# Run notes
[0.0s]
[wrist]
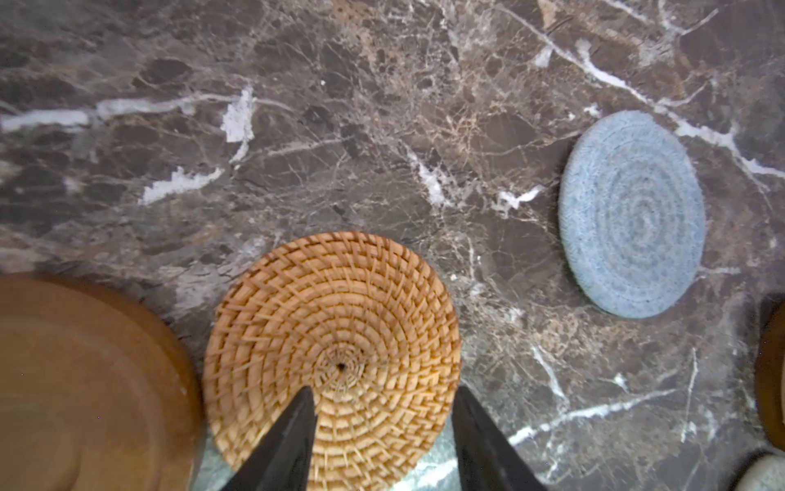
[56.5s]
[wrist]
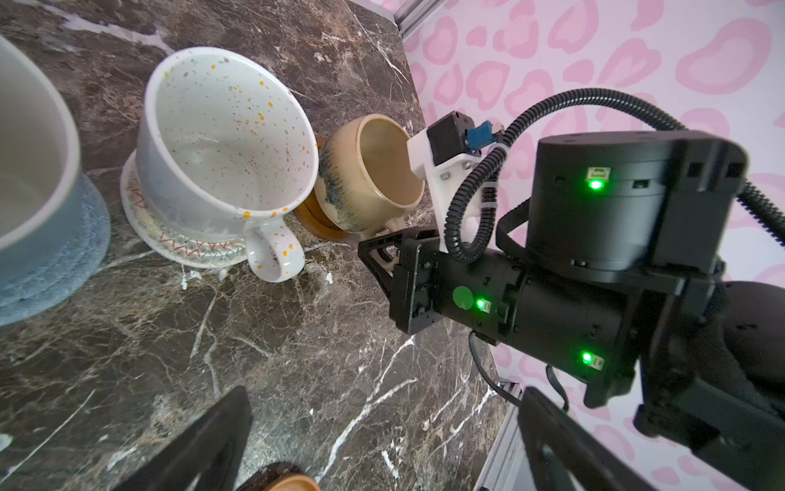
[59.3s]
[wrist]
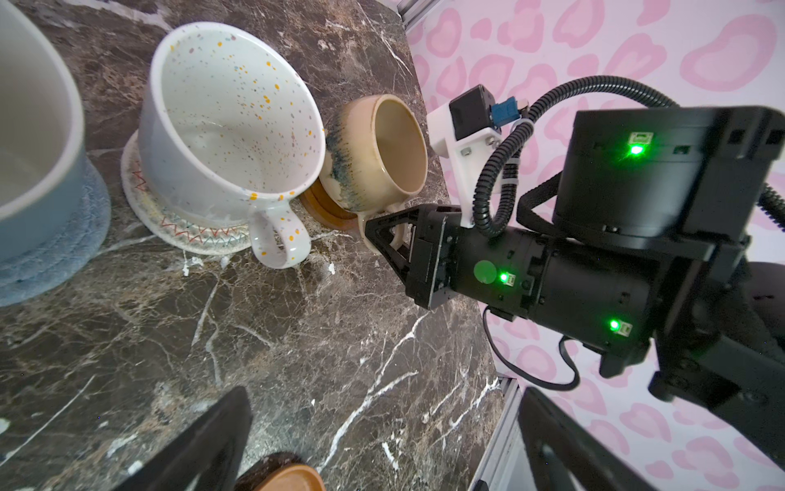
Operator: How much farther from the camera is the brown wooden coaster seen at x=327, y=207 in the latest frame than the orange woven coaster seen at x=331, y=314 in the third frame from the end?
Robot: 6.6 in
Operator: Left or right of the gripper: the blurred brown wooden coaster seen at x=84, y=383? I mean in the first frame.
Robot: left
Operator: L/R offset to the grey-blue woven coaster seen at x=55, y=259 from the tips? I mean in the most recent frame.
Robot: left: 7.1 in
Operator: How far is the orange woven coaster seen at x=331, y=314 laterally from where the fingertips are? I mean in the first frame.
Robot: left: 0.8 in
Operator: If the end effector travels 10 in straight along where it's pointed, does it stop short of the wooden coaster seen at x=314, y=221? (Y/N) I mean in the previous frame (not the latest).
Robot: N
